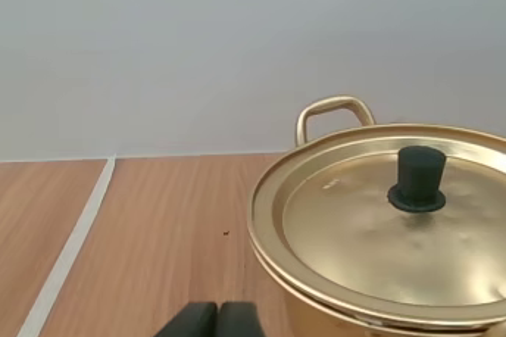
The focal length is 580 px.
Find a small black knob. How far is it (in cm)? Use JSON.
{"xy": [418, 178], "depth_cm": 26.7}
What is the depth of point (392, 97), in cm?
47.2
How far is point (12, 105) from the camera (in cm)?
47.6
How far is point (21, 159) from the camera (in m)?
0.503
